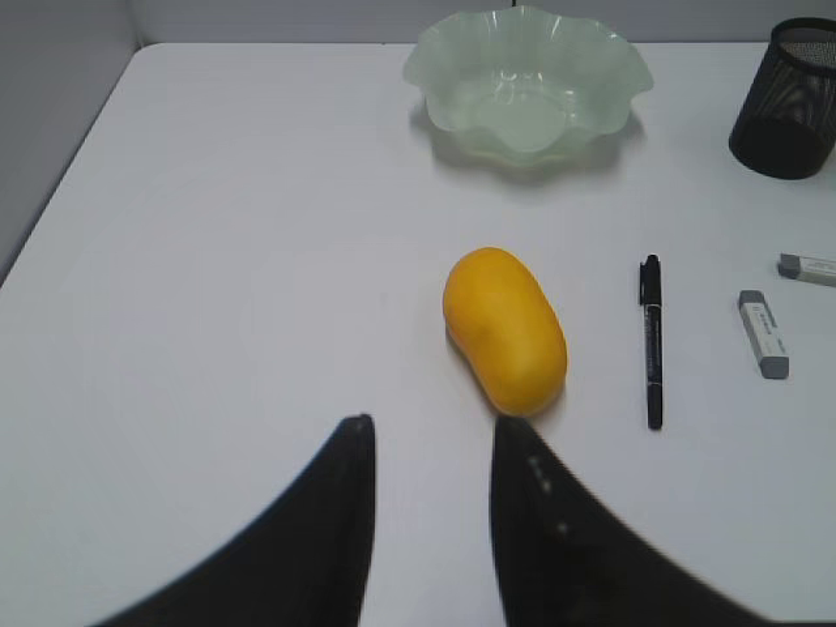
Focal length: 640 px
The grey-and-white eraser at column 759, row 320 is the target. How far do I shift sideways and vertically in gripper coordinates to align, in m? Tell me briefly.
Move the gripper 0.224m to the right and 0.099m down.

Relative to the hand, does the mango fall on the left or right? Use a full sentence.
Compared with the jaws, the mango is off to the right.

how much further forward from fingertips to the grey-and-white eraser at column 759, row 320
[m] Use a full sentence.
Only counting the approach direction, the grey-and-white eraser at column 759, row 320 is forward of the fingertip plane by 0.300m.

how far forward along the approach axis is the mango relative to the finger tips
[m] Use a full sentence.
The remaining forward travel before the fingers are even with the mango is 0.248m.

